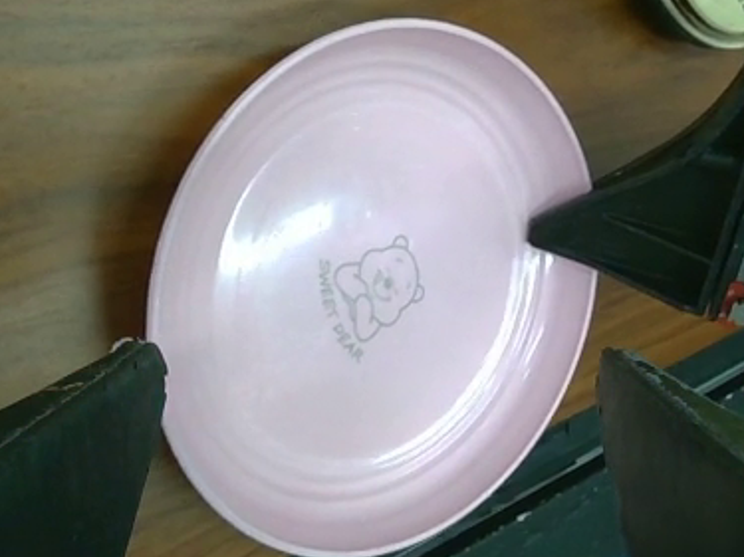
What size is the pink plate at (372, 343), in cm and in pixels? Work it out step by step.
Physical size ≈ 19.6 cm
Edges: (372, 22), (372, 554)
Size in the image = 554 − 22 = 532 px
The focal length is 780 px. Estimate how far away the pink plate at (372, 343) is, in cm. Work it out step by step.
Distance from the camera = focal length × physical size / size in the image = 780 × 19.6 / 532 = 28.7 cm
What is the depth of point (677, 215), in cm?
30.9
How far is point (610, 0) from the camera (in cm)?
37.0
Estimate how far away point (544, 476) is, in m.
0.39
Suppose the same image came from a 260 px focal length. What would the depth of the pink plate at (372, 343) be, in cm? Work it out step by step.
Distance from the camera = focal length × physical size / size in the image = 260 × 19.6 / 532 = 9.6 cm
